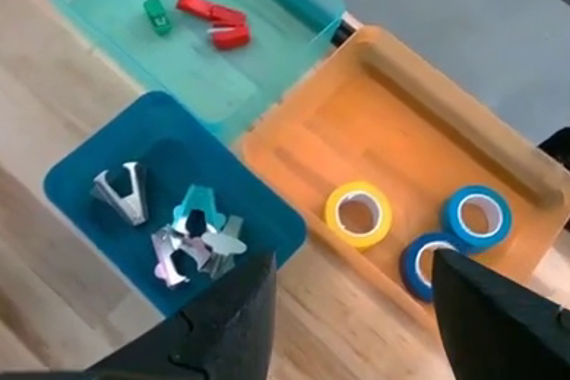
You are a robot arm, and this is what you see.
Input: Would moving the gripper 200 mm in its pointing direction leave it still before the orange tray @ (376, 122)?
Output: yep
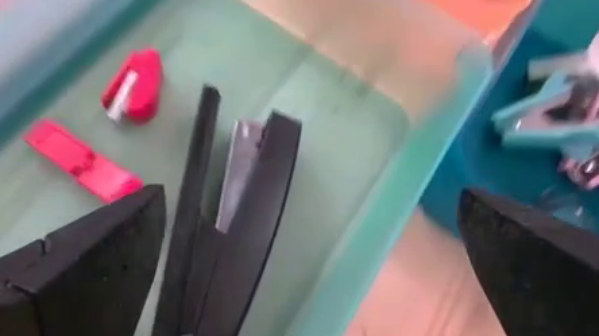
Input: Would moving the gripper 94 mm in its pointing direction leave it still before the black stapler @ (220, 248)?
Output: nope
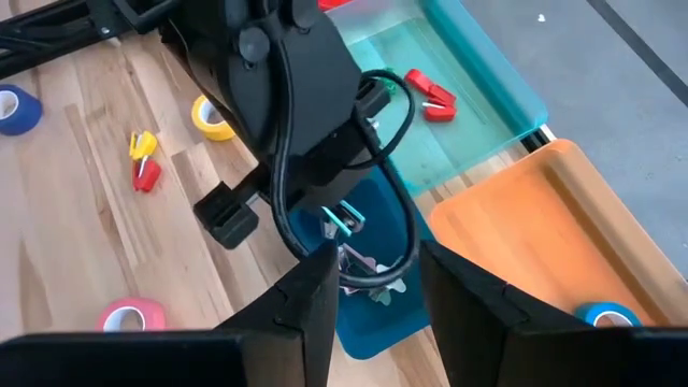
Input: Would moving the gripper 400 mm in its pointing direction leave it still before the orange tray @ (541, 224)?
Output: nope
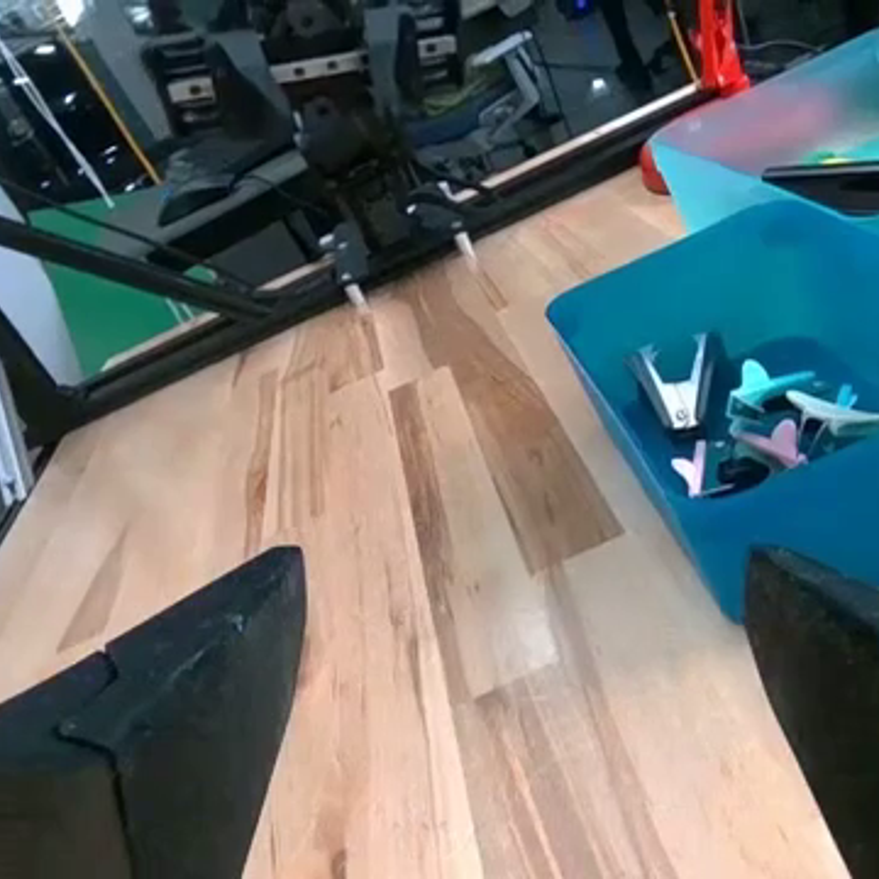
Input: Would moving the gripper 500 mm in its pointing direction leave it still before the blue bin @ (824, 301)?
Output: nope
